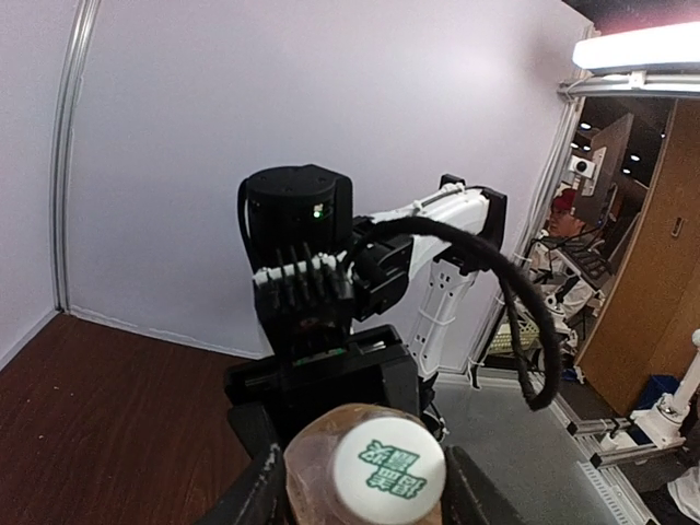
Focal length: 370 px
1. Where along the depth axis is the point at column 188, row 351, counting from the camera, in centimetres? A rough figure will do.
69 centimetres
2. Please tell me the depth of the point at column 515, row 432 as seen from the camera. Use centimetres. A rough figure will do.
71 centimetres
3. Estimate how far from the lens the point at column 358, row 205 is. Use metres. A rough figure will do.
0.71 metres
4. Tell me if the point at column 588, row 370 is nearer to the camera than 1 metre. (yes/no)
no
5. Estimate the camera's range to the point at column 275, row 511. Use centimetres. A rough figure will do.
8 centimetres
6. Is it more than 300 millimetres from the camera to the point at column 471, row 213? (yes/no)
yes
